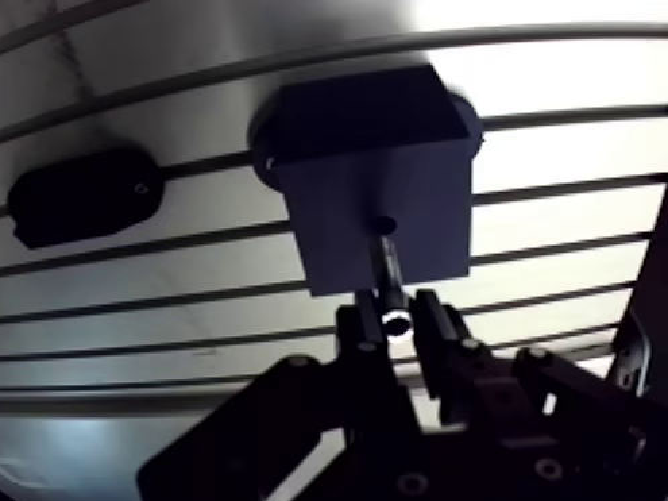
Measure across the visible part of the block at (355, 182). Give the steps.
True span ≈ 7.5 cm
Endpoints: (280, 193), (471, 166)
Apparent span = √((471 − 280)² + (193 − 166)²) = 193 px
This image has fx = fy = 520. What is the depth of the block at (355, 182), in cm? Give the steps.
Depth = focal length × true span ÷ apparent span = 520 × 7.5 ÷ 193 = 20.2 cm
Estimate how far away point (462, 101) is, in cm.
24.0
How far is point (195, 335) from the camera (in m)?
0.375
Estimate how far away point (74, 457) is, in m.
0.520
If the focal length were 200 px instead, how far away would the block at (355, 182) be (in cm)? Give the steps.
Depth = focal length × true span ÷ apparent span = 200 × 7.5 ÷ 193 = 7.8 cm
